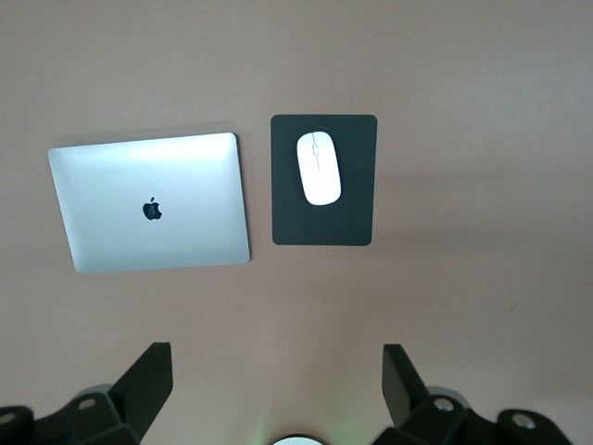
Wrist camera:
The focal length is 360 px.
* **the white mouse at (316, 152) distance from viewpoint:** 21 in
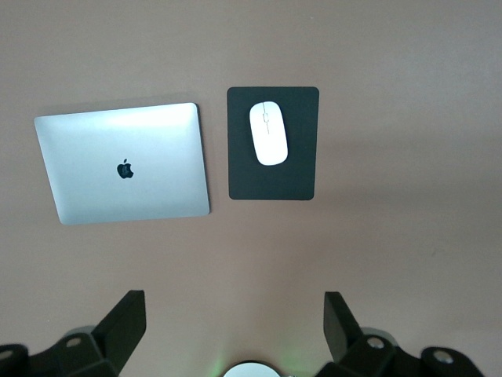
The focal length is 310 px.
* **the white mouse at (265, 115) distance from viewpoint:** 21 in
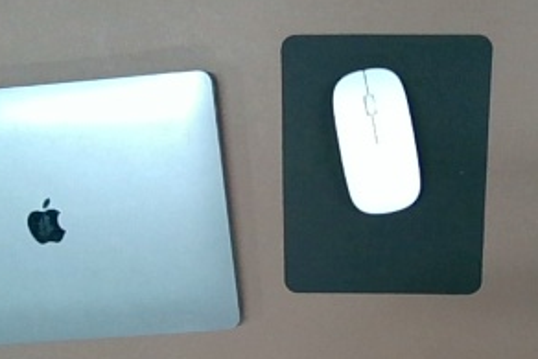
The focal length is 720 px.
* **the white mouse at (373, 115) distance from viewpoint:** 21 in
